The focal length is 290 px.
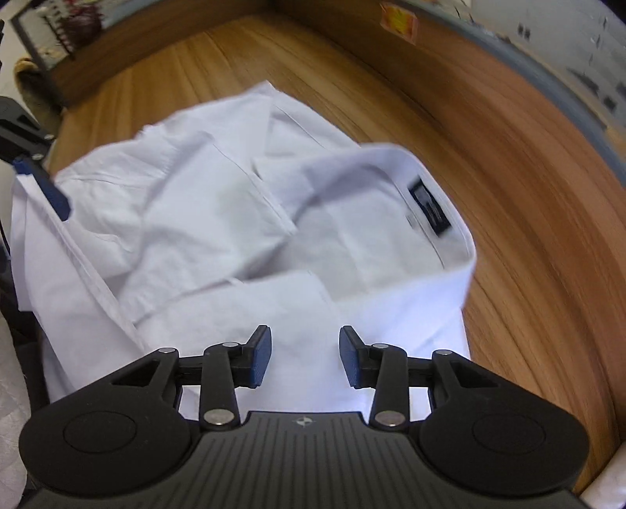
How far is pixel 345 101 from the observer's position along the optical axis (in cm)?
32.9

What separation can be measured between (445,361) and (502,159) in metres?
0.248

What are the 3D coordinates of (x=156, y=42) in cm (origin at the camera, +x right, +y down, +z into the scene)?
(-33.9, -50.9, 46.5)

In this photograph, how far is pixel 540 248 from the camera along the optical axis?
0.220m

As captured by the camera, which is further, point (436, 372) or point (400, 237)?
point (400, 237)

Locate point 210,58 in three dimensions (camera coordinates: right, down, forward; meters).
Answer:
(-0.176, -0.385, 0.431)

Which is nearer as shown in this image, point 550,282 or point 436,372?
point 436,372

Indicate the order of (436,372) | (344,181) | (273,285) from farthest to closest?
(344,181) → (273,285) → (436,372)

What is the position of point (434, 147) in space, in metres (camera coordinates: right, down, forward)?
(0.145, -0.130, 0.286)

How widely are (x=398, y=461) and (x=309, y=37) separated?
0.579 meters

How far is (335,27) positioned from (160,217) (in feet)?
1.234

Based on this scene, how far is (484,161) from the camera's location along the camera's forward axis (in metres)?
0.247

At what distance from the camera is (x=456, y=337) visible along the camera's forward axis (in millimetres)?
204

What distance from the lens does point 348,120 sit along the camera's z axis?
314mm

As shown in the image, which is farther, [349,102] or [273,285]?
[349,102]

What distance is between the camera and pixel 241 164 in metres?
0.286

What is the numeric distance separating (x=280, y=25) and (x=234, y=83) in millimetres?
240

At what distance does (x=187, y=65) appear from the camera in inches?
17.20

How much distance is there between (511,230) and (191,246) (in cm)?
30.9

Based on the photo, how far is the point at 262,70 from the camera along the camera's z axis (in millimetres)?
384

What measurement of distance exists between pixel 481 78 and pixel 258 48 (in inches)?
15.67

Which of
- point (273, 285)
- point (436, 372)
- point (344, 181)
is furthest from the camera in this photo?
point (344, 181)

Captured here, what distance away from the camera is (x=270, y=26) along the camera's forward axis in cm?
46.0
